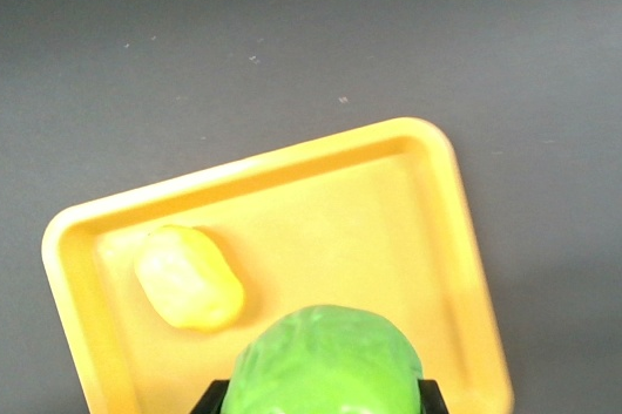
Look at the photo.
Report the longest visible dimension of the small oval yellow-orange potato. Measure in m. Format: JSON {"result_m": 0.085}
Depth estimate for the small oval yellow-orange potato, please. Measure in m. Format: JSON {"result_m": 0.322}
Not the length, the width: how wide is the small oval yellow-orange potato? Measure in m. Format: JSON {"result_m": 0.059}
